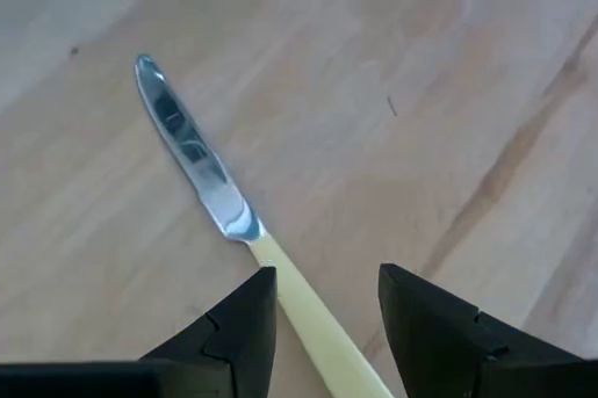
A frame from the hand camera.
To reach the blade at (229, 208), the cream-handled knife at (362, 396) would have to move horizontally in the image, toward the left.
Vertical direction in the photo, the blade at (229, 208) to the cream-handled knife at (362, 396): down.
